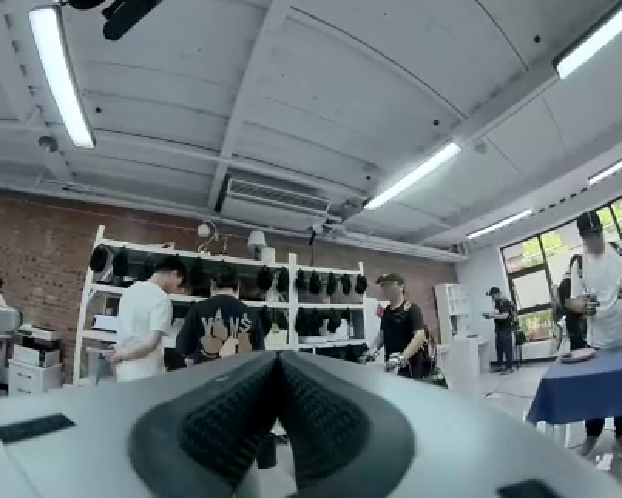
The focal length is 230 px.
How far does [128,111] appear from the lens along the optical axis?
60.68 inches

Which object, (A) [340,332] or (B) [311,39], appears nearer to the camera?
(B) [311,39]

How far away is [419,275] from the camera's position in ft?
15.446

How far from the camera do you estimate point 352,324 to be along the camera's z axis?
113.53 inches

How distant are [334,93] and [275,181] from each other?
4.236 ft

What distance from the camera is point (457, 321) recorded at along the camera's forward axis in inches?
184.02

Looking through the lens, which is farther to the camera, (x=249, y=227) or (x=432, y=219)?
(x=432, y=219)

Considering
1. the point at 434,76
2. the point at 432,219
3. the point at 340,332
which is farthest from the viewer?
the point at 432,219

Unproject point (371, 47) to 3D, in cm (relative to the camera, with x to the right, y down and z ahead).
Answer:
(46.4, -141.6, 132.0)

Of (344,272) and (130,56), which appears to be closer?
(130,56)

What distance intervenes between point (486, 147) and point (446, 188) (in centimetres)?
89.1

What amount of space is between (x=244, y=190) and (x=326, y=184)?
971 mm

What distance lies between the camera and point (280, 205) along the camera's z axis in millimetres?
2768

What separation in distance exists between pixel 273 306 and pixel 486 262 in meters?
5.078

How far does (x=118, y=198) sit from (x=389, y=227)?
437.3cm

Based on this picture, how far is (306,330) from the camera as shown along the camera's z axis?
96.74 inches

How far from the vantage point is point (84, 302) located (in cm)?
146.8

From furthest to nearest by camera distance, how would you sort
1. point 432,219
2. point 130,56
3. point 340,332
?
point 432,219 > point 340,332 > point 130,56

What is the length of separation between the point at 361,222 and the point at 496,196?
228.9cm

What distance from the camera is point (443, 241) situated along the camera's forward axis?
15.609 feet

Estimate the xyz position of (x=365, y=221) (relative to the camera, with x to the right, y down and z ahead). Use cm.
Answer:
(94.1, -47.6, 401.3)

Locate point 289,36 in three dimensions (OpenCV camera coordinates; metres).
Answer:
(-0.108, -1.431, 1.222)

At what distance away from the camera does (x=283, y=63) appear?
141.8 cm
